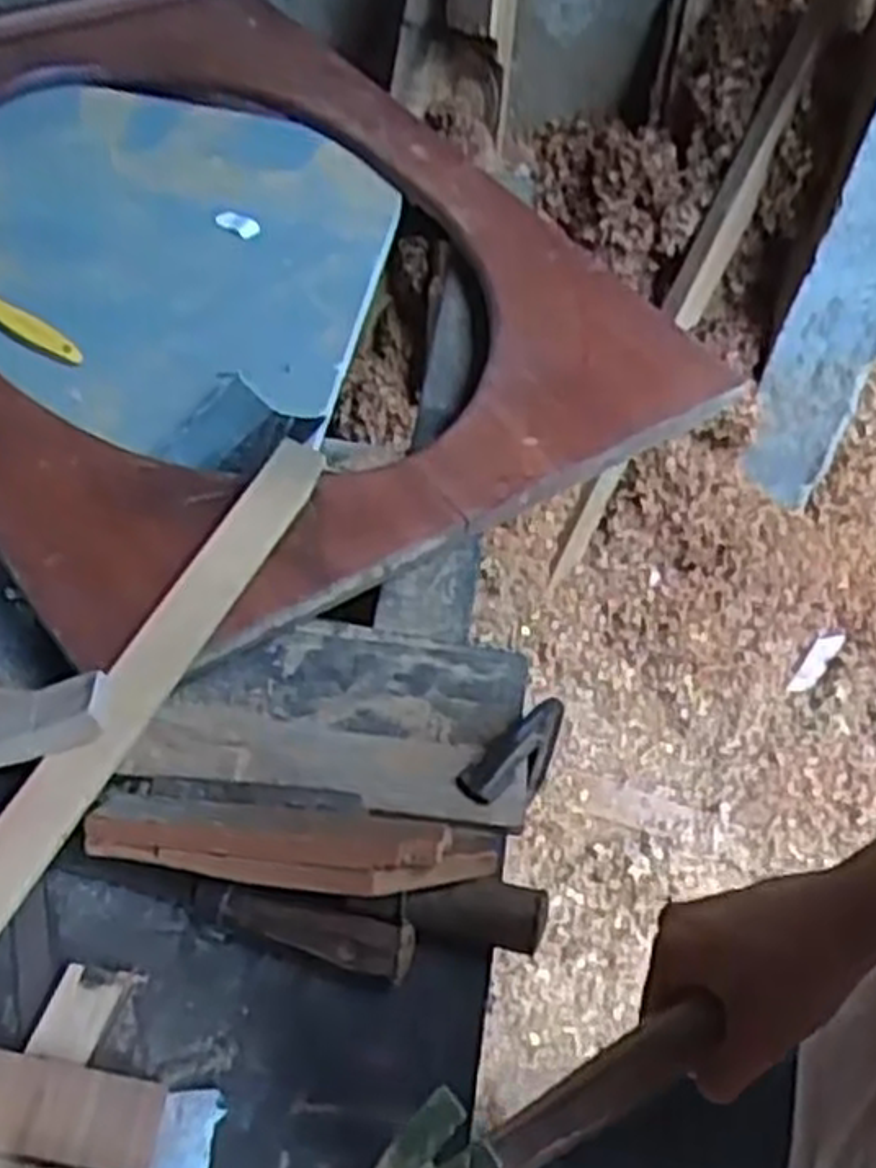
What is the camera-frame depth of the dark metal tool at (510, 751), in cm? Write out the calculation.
Edges: (562, 701), (467, 797)
Real span across the view: about 7.6 cm
Span in pixels = sqrt((562 - 467)^2 + (797 - 701)^2) = 135 px
Focal length: about 1140 px
Depth = focal length * real span / span in pixels = 1140 * 7.6 / 135 = 64.2 cm
